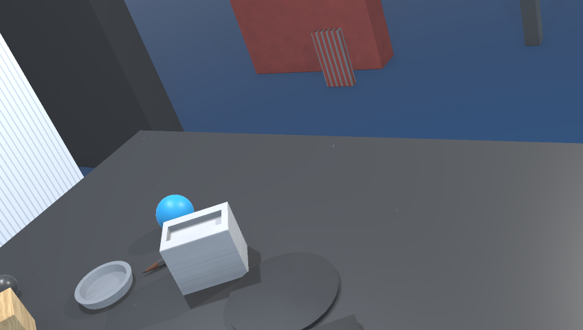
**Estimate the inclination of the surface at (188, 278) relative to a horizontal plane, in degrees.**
90 degrees

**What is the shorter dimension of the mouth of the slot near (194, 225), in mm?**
22mm

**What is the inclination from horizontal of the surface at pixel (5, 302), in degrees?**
0 degrees

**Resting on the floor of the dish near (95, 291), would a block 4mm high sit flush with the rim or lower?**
yes

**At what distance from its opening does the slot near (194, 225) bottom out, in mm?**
6mm

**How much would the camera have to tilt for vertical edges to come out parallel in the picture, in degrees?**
30 degrees

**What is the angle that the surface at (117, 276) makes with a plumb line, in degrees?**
90 degrees

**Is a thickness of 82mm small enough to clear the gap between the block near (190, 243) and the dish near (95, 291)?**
no

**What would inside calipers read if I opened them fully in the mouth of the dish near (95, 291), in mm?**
49mm

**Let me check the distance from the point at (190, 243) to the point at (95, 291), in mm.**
138mm

